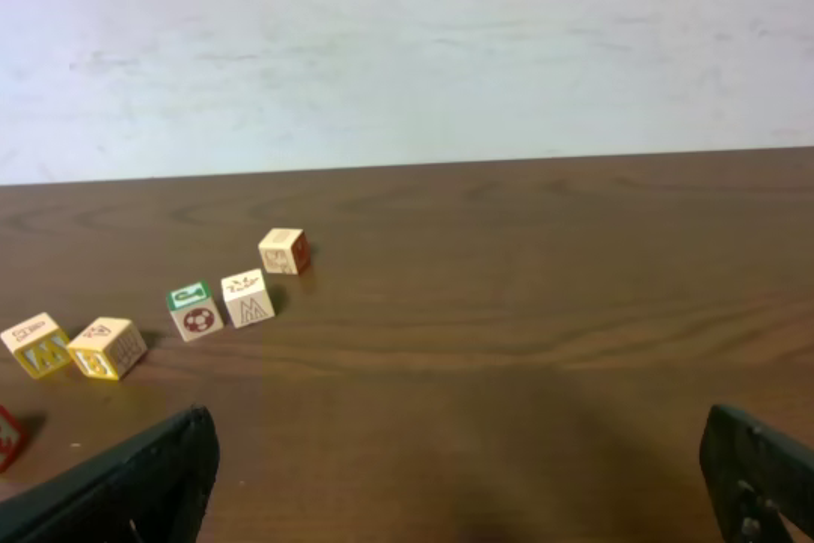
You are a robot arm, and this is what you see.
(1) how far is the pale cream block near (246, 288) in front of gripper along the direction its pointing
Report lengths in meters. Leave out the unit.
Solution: 0.251
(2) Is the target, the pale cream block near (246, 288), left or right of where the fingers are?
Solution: left
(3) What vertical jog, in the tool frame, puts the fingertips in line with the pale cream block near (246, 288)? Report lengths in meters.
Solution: down by 0.092
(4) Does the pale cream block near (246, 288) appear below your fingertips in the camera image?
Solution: no
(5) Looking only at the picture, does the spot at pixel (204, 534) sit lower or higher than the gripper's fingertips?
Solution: lower
